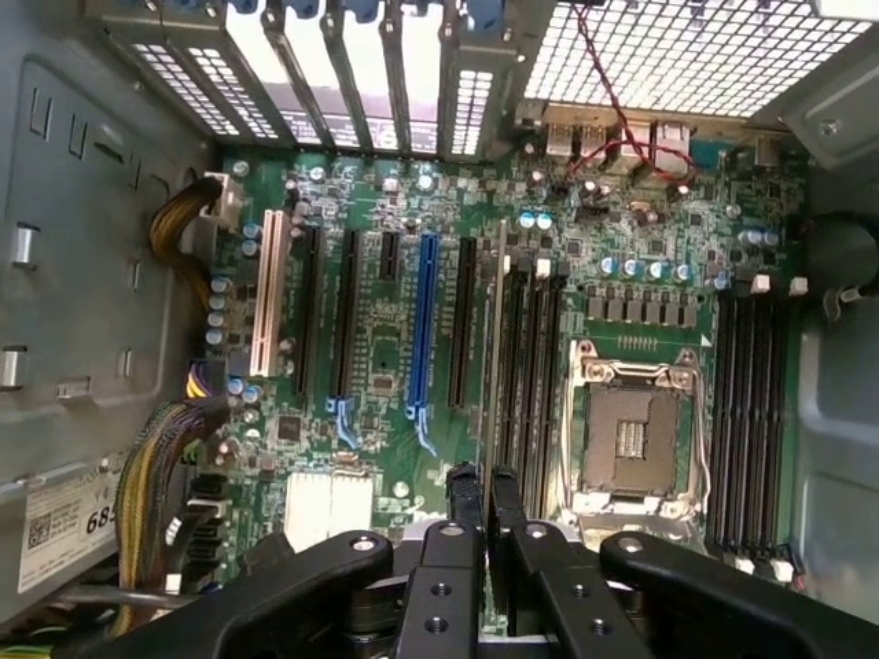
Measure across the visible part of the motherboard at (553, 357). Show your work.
True size ≈ 31.4 cm
Opposite edges: (193, 367), (793, 352)
Size in pixels = sqrt((793 - 193)^2 + (367 - 352)^2) = 600 px
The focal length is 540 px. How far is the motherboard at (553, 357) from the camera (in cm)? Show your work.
Depth = focal length * true size / size in pixels = 540 * 31.4 / 600 = 28.3 cm
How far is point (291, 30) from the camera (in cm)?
18.8
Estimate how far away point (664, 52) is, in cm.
21.1
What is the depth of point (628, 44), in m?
0.21
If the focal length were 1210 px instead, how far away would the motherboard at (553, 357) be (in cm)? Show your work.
Depth = focal length * true size / size in pixels = 1210 * 31.4 / 600 = 63.3 cm
